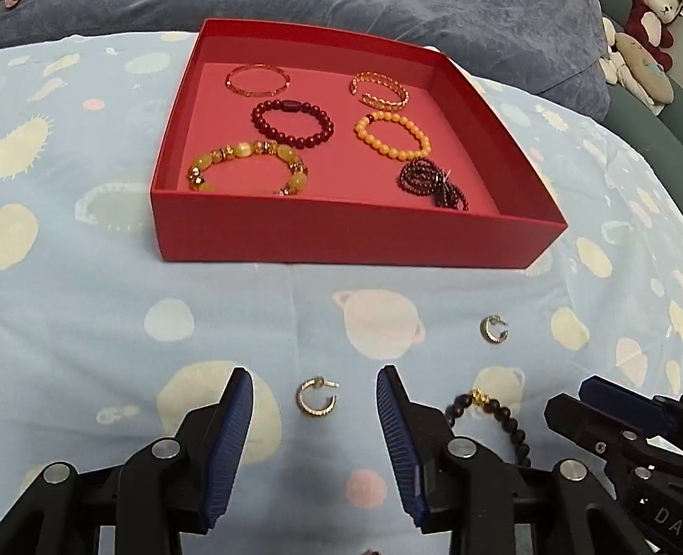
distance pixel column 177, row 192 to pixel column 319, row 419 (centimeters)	12
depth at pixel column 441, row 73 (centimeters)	35
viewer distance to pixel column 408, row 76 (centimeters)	36
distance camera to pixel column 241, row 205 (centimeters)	16
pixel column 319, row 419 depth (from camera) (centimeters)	16
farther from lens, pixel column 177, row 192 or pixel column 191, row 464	pixel column 177, row 192
